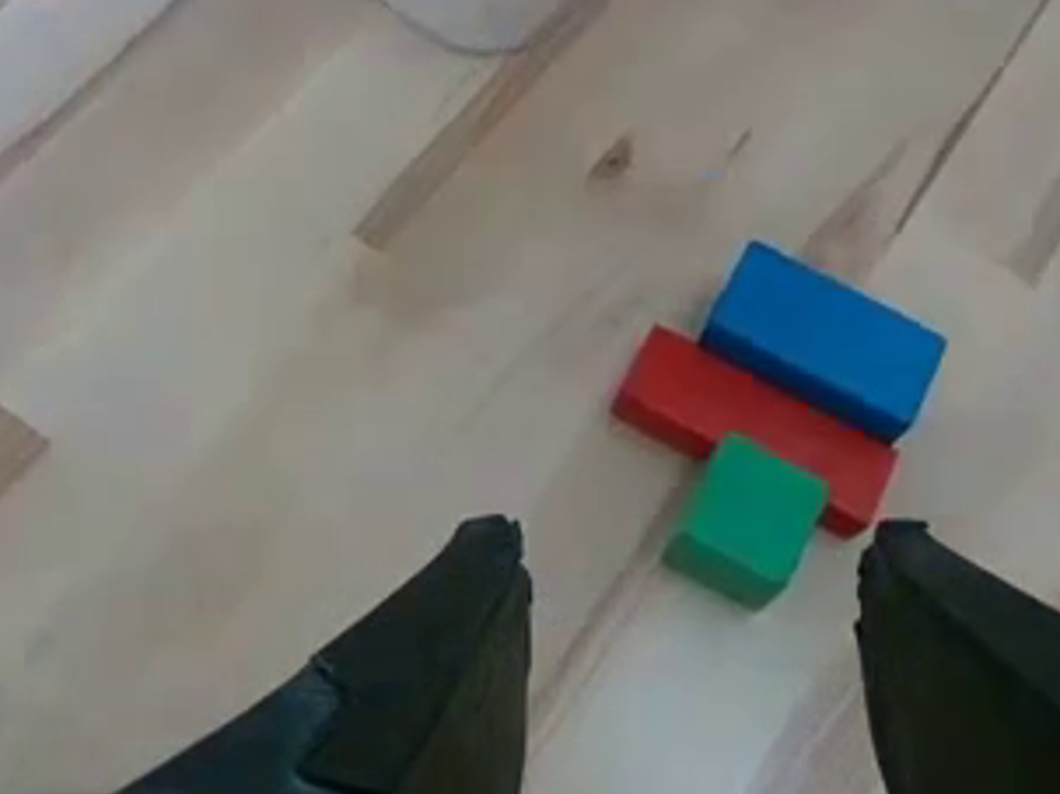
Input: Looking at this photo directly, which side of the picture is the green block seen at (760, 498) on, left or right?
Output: right
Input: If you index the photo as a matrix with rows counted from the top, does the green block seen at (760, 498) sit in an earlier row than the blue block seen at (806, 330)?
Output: no
